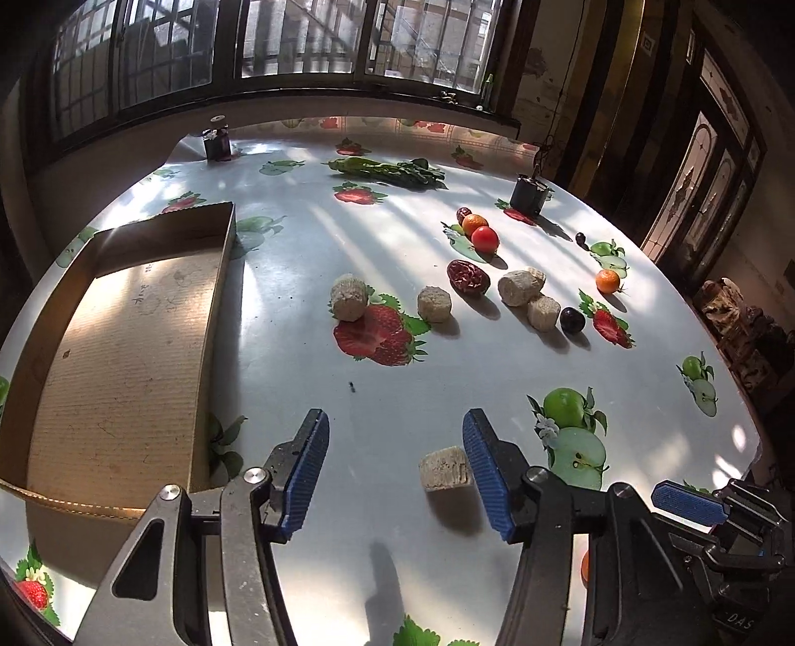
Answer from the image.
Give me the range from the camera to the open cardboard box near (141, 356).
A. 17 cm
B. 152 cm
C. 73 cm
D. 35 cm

A

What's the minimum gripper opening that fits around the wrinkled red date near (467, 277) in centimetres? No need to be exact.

3 cm

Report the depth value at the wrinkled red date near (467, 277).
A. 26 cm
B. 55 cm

A

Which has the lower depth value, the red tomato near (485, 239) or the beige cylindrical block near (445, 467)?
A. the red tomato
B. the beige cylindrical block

B

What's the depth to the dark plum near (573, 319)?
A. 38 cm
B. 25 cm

B

